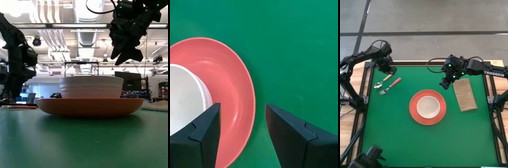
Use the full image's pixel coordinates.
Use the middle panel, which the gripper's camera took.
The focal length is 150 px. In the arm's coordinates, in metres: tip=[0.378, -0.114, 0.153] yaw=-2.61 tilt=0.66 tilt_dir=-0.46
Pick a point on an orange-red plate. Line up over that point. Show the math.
Orange-red plate: at (235, 88)
Going straight down, the gripper lands at: (275, 111)
Error right in the picture ≈ -0.063 m
Error up in the picture ≈ 0.037 m
Picture right, in the arm's axes = (cos(yaw), sin(yaw)) = (cos(-2.61), sin(-2.61)) = (-0.862, -0.507)
Picture up, in the arm's axes = (-sin(yaw), cos(yaw)) = (0.507, -0.862)
Move = error right × picture right + error up × picture up = -0.063 × (-0.862, -0.507) + 0.037 × (0.507, -0.862) = (0.073, 0.000) m
Target = tip + move = (0.378, -0.114) + (0.073, 0.000) = (0.451, -0.114) m
Length of the move = √(0.073² + 0.000²) = 0.073 m
Already lined up (within 0.02 m)? 0.073 ≥ 0.02, so no
